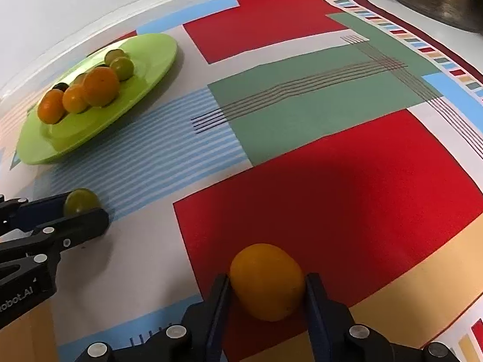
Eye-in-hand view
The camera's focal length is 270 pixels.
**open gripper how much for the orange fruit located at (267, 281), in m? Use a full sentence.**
The true width of the orange fruit located at (267, 281) is 0.029 m.

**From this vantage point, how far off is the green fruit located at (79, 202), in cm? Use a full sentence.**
From the viewpoint of this photo, the green fruit located at (79, 202) is 14.2 cm away.

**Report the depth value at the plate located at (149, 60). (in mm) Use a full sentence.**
From the lens, the plate located at (149, 60) is about 245 mm away.

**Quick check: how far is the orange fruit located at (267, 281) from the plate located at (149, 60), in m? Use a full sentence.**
The distance from the orange fruit located at (267, 281) to the plate located at (149, 60) is 0.271 m.

